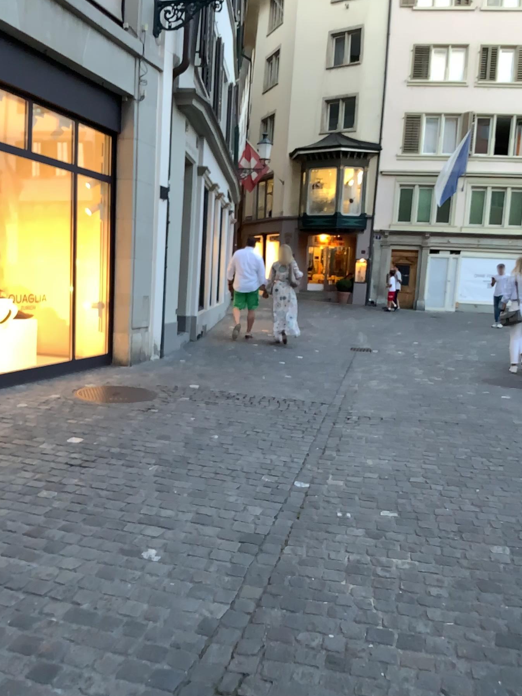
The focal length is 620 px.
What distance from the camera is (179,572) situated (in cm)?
259

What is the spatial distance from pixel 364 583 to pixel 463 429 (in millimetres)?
2731

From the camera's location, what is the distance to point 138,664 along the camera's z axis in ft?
6.56

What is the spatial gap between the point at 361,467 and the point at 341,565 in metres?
1.41

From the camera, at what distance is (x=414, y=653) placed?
2105mm

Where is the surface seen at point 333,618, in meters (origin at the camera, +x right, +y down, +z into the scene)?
(0.27, 1.00, 2.30)

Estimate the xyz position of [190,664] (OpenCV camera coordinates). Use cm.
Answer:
(-23, 103, 202)

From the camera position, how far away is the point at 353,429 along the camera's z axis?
4.98 m

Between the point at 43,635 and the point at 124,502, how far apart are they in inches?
46.0

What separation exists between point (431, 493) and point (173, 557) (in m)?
1.65

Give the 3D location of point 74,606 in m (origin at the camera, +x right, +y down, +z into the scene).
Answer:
(-0.68, 0.95, 2.29)

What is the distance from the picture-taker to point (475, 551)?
287 centimetres

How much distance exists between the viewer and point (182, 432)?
4.63m

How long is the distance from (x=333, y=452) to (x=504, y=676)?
2.41 metres

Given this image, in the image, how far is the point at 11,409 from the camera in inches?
192

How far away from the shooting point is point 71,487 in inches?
134

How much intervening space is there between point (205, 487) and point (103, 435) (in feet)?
3.83

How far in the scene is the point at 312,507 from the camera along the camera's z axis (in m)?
3.36
